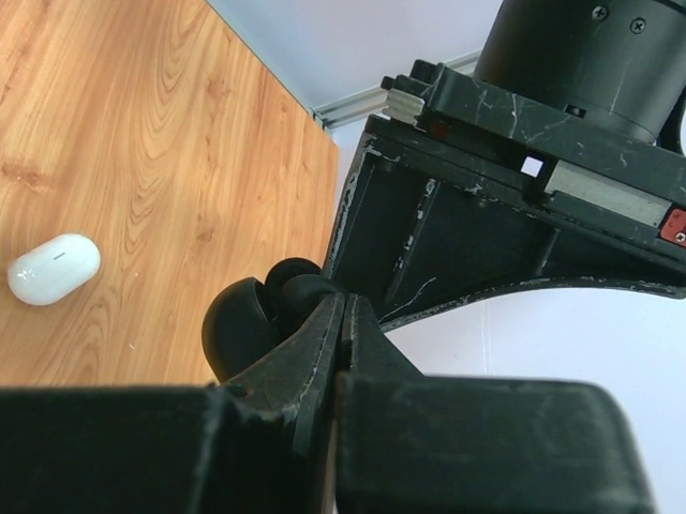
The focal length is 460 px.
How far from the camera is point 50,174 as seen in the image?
375mm

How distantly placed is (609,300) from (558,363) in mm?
92

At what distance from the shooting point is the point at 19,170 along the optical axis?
0.355m

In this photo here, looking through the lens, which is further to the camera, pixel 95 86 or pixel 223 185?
pixel 223 185

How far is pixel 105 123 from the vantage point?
424 millimetres

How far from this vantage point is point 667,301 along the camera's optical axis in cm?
47.9

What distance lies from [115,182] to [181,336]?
6.24 inches

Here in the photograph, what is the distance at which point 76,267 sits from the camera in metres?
0.356

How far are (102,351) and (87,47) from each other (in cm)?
27.3

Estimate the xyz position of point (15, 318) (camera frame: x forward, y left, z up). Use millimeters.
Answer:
(337, 235, -44)

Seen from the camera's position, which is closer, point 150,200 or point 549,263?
point 549,263

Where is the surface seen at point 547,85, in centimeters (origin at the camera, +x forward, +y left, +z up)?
(11.5, -5.2, 4.4)

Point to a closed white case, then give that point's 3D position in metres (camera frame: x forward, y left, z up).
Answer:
[54,269], at (0.341, 0.211, -0.009)

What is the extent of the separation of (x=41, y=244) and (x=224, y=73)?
330 mm

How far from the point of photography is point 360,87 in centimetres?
78.1

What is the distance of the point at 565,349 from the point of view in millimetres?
509

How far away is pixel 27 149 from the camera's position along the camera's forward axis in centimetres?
36.2

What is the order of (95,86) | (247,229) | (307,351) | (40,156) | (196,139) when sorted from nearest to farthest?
1. (307,351)
2. (40,156)
3. (95,86)
4. (196,139)
5. (247,229)
